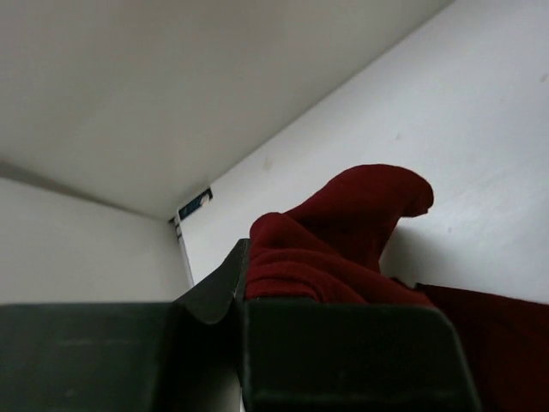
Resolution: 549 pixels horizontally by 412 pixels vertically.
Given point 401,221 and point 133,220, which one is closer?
point 401,221

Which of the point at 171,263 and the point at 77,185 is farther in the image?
the point at 171,263

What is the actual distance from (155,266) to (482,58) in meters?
0.722

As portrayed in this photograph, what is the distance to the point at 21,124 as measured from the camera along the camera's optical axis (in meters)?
0.506

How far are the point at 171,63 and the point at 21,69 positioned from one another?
199 mm

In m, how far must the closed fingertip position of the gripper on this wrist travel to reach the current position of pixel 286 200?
0.510

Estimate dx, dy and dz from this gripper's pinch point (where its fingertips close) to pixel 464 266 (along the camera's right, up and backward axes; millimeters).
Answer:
(277, -62, -312)

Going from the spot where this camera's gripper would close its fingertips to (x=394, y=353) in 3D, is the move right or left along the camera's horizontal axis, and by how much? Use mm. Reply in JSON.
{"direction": "right", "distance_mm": 17}

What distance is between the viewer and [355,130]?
61.2 cm

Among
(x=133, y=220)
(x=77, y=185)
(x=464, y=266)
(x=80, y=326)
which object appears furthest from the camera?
(x=133, y=220)

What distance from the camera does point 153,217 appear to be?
2.626 feet

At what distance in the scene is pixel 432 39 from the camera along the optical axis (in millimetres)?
576

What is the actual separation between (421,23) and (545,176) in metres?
0.342

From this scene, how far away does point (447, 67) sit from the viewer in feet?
1.803

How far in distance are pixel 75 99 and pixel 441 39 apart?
1.985ft

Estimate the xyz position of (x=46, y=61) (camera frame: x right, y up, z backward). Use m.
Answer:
(-0.300, 0.201, -0.452)

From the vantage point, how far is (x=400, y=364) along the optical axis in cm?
3.1

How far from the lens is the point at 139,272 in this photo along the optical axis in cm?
69.8

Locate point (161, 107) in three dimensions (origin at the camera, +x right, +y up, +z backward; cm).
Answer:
(-18.1, 17.3, -57.2)

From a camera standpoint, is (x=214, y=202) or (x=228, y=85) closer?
(x=228, y=85)

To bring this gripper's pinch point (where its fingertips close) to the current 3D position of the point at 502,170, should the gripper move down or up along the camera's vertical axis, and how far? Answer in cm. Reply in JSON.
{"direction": "up", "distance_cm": 7.1}

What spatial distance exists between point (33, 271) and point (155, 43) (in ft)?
1.293

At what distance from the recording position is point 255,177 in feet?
2.344

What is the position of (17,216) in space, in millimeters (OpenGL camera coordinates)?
(-406, -12, -540)

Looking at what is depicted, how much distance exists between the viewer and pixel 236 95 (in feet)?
1.981

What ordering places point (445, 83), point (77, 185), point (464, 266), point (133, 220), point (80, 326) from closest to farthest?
point (80, 326), point (464, 266), point (445, 83), point (77, 185), point (133, 220)

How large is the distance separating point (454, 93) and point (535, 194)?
198 millimetres
